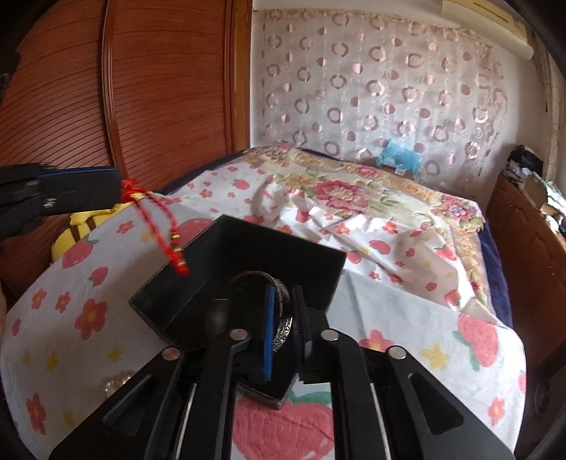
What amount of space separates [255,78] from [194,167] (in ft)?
4.661

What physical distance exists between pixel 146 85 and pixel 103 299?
878mm

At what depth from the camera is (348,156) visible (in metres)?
1.840

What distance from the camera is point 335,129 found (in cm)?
174.3

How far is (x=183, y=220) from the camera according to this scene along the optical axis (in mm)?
306

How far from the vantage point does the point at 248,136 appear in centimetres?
211.9

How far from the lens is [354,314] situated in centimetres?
19.1

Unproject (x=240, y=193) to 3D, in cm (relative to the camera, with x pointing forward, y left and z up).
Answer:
(87.5, 17.0, 18.4)

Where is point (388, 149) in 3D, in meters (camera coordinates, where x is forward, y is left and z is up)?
(1.615, -0.918, 0.770)

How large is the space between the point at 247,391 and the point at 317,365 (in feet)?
0.205

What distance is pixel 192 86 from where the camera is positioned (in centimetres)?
80.4

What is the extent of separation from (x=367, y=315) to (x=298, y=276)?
79 mm

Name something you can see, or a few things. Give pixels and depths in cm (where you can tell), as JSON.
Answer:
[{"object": "red cord bracelet", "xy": [159, 226]}, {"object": "black box", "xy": [247, 268]}, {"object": "engraved metal bangle", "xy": [286, 331]}, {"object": "bed", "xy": [406, 318], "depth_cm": 18.3}]

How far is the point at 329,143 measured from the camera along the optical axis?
72.78 inches

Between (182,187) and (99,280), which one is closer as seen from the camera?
(99,280)

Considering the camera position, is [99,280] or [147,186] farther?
[147,186]

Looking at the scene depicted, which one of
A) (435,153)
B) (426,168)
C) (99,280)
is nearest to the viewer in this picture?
(99,280)

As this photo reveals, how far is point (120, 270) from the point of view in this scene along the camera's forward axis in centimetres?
22.1
